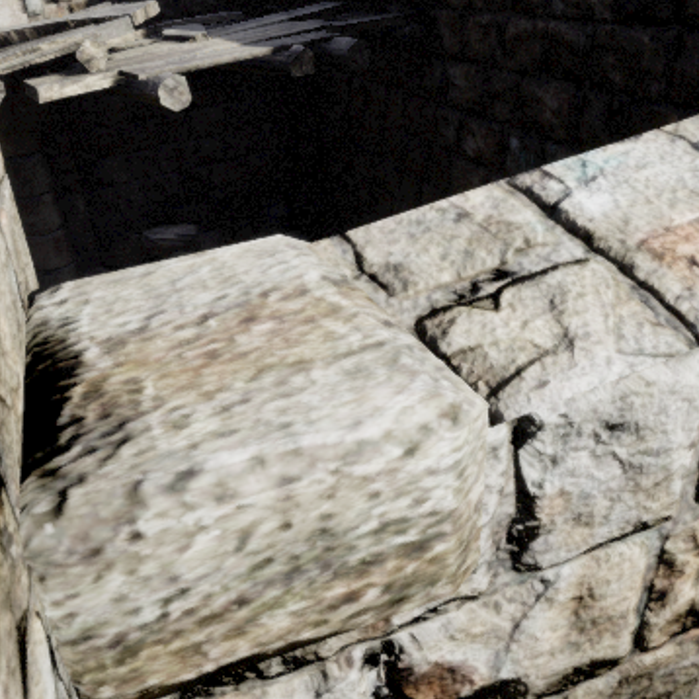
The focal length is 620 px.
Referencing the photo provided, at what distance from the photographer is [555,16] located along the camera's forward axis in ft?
15.6

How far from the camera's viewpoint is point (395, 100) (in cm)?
731

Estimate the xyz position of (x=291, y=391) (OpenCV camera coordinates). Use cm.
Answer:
(-10, 6, 105)

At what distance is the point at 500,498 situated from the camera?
129 cm

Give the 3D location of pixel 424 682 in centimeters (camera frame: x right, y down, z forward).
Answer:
(15, 70, 152)

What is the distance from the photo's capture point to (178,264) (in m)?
1.44

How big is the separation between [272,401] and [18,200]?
30.5ft

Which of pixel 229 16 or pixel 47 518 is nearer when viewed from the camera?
pixel 47 518

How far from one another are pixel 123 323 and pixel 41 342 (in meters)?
0.16

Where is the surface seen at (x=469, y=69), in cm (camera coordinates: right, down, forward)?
(114, -270, 586)

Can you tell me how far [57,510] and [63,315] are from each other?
55 centimetres

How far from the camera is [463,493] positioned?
3.68ft

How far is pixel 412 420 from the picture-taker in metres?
1.01

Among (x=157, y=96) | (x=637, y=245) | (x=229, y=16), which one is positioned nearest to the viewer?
(x=637, y=245)

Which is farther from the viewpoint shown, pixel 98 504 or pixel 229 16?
pixel 229 16

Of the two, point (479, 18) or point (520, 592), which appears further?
point (479, 18)

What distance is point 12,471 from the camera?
88 centimetres

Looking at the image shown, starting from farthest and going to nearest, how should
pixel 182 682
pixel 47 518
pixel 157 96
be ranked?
1. pixel 157 96
2. pixel 182 682
3. pixel 47 518

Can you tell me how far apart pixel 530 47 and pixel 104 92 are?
650 centimetres

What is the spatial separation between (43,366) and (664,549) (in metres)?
1.42

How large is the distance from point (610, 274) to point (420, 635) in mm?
847

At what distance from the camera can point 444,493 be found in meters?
1.09

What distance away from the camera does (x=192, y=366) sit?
1115mm
